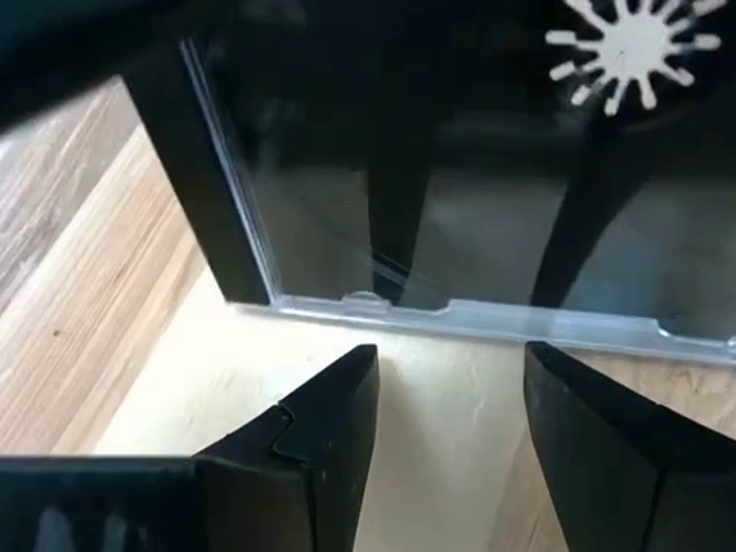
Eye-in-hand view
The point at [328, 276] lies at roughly 0.11 meters from the camera.
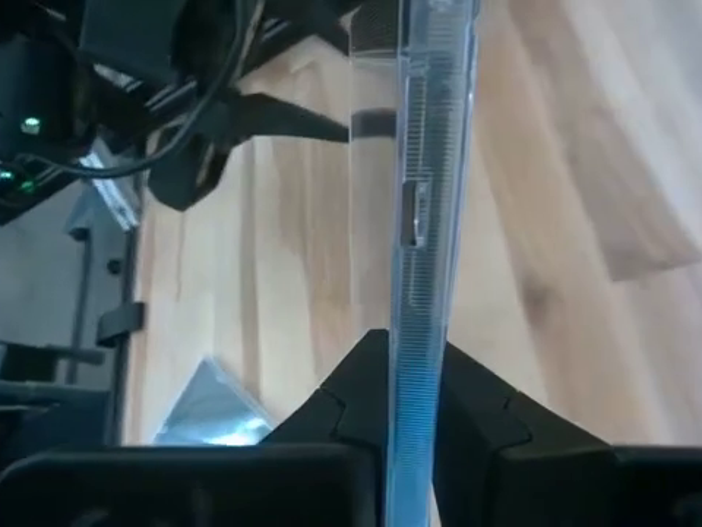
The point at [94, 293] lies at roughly 1.87 meters from the camera.
